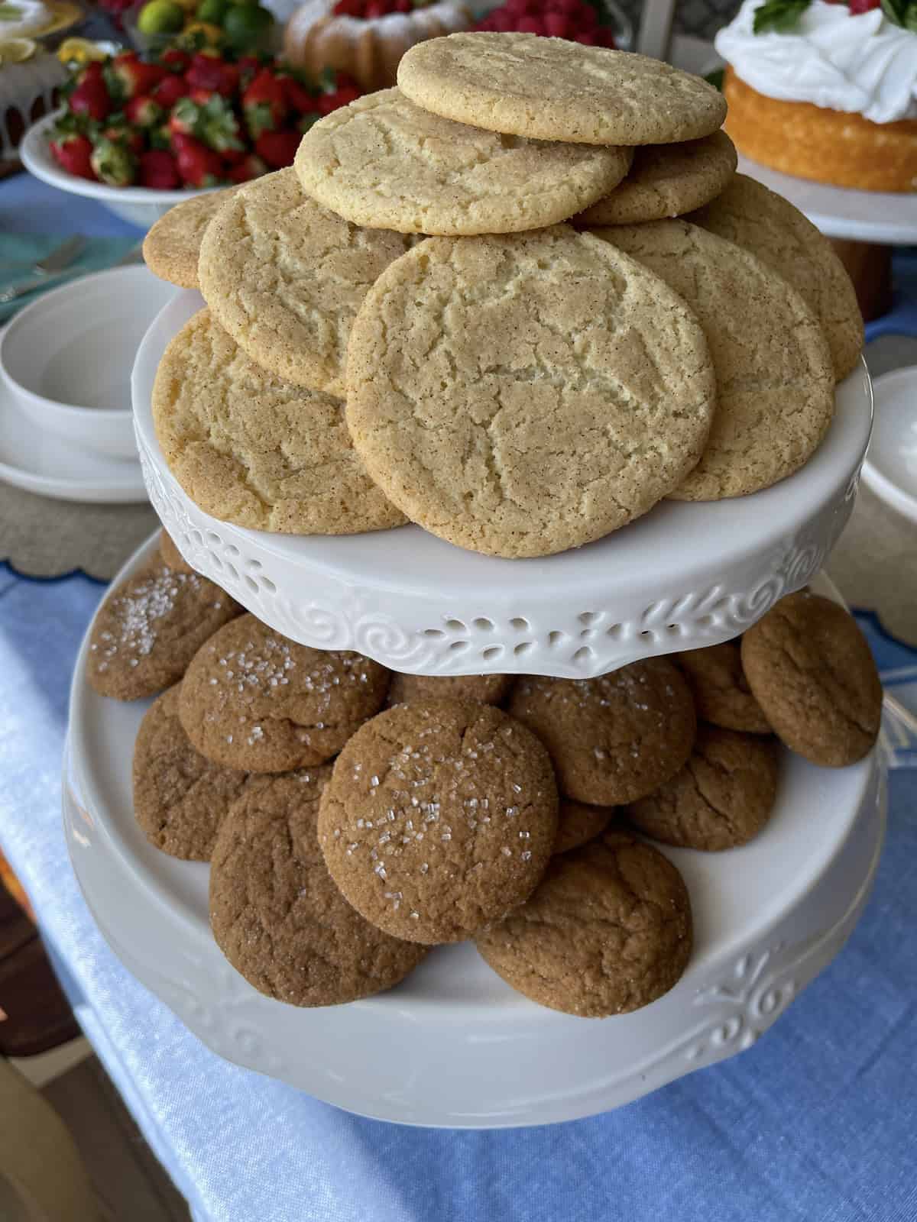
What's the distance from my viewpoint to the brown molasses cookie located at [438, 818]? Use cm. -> Roughly 45.1 centimetres from the viewpoint.
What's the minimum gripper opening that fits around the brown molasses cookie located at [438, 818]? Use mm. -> Somewhere near 73 millimetres.
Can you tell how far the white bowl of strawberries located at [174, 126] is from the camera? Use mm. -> Approximately 858 millimetres.
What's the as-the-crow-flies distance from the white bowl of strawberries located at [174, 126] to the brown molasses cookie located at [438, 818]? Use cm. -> That's roughly 56.3 centimetres.
